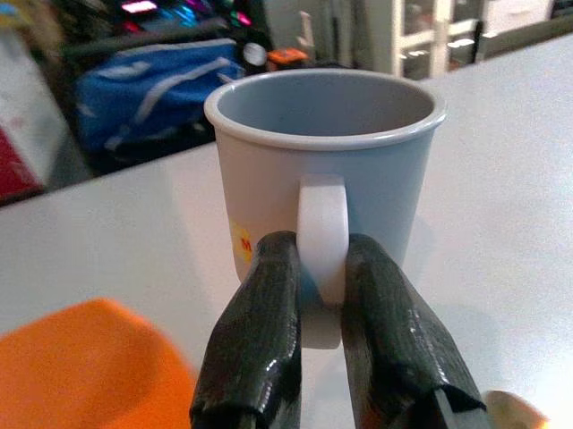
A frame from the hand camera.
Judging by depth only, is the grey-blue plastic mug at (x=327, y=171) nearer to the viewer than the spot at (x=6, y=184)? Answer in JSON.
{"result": true}

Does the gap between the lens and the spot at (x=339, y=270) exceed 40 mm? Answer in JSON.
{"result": true}

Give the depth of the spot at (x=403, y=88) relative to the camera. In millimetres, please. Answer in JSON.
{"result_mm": 147}

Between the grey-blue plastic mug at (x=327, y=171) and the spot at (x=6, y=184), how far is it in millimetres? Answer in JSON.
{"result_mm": 580}

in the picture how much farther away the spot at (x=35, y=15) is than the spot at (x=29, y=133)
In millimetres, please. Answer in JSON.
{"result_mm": 276}

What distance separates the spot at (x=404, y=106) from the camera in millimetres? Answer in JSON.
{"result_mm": 147}

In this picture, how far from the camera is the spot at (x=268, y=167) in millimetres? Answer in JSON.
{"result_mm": 110}

